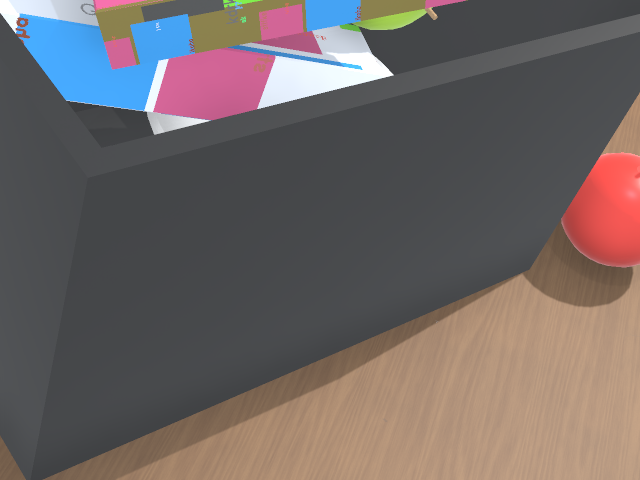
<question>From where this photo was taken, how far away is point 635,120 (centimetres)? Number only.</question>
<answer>74.5</answer>
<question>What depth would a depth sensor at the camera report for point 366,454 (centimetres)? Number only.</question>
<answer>49.2</answer>
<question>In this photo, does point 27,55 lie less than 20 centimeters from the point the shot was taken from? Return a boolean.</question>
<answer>false</answer>
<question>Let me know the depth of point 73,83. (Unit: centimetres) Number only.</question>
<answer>46.4</answer>
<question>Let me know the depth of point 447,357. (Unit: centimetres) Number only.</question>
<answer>54.6</answer>
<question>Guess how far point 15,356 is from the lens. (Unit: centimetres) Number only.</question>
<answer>40.7</answer>
